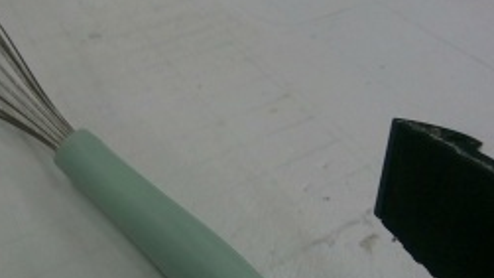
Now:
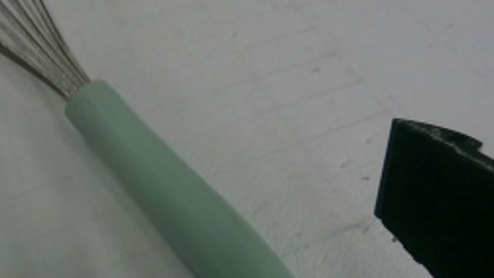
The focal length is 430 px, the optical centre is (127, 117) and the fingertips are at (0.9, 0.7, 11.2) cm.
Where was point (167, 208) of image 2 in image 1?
[152, 235]
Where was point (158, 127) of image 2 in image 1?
[138, 169]
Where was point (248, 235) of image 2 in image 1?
[226, 250]
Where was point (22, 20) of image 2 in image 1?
[11, 85]
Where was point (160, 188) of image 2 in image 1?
[144, 217]
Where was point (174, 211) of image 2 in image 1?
[158, 236]
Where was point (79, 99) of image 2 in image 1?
[67, 146]
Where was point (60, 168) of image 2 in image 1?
[51, 212]
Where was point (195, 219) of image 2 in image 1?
[178, 241]
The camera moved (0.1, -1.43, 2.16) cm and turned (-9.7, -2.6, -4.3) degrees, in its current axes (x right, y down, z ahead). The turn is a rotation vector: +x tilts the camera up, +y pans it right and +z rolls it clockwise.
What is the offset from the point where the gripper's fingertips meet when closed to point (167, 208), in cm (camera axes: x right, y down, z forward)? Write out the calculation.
Same point in image 1: (152, 235)
Lens distortion: small
Without the rotation = (152, 235) rotated by (9.7, 2.6, 4.3) degrees = (165, 162)
Disparity in y = 162 - 208 = -46 px
Pixels from centre = 162 - 117 = 45 px
Depth = (focal length * move down - pixels from centre * move ahead) / disparity = (430 * (-1.43) - 45 * 2.16) / (-46) = (-614.9 - 97.2) / (-46) = -712.1 / (-46) = 15.5 cm
Right of the camera = (x - centre x) * depth / focal length = (167 - 127) * 15.5 / 430 = 1.4 cm
Down from the camera = (y - centre y) * depth / focal length = (208 - 117) * 15.5 / 430 = 3.3 cm
Offset = (right, down, depth) - fingertips = (1.4, 3.3, 15.5) - (0.9, 0.7, 11.2) = (0.5, 2.6, 4.3) cm
Would the fingertips close on that exact spot? no
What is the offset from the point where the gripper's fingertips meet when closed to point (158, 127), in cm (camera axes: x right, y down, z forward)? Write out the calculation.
Same point in image 1: (138, 169)
Lens distortion: small
Without the rotation = (138, 169) rotated by (9.7, 2.6, 4.3) degrees = (156, 97)
Disparity in y = 97 - 127 = -30 px
Pixels from centre = 97 - 117 = -20 px
Depth = (focal length * move down - pixels from centre * move ahead) / disparity = (430 * (-1.43) - (-20) * 2.16) / (-30) = (-614.9 - (-43.2)) / (-30) = -571.7 / (-30) = 19.1 cm
Right of the camera = (x - centre x) * depth / focal length = (158 - 127) * 19.1 / 430 = 1.4 cm
Down from the camera = (y - centre y) * depth / focal length = (127 - 117) * 19.1 / 430 = 0.4 cm
Offset = (right, down, depth) - fingertips = (1.4, 0.4, 19.1) - (0.9, 0.7, 11.2) = (0.5, -0.3, 7.9) cm
Would the fingertips close on that exact spot? no
